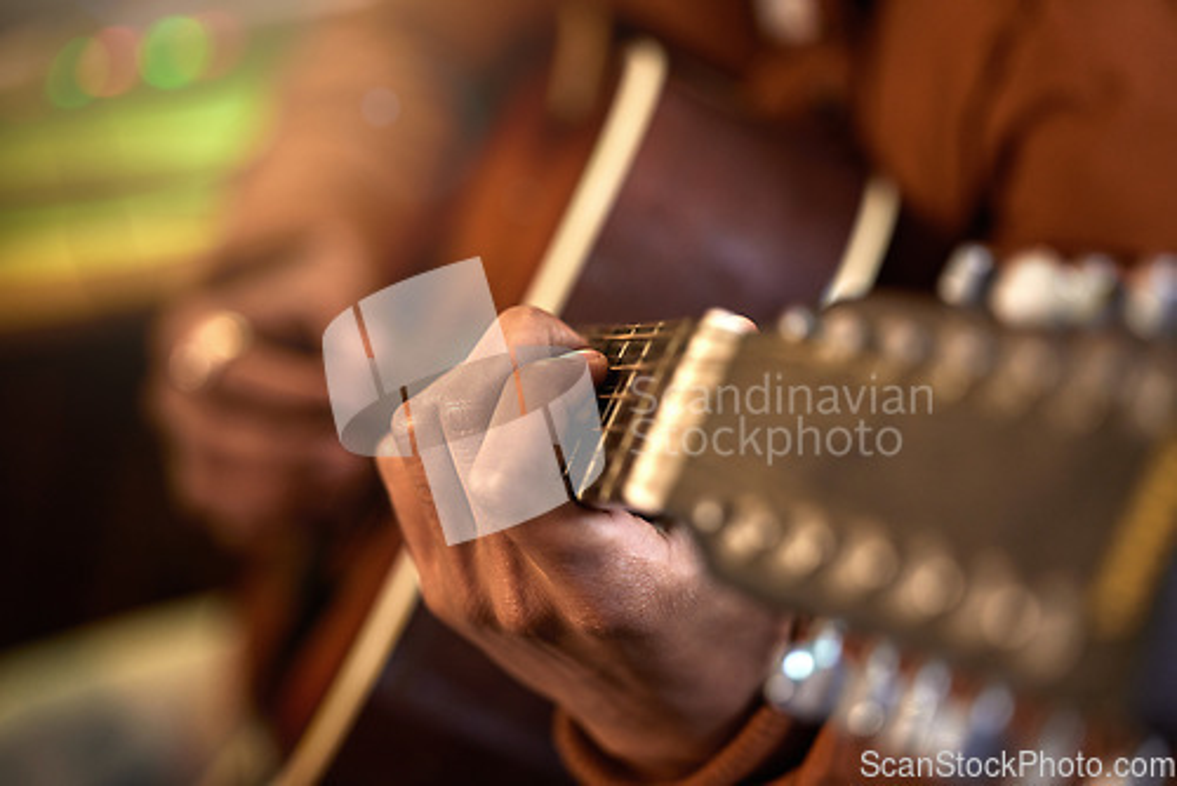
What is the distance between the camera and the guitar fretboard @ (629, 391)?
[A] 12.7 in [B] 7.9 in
[A]
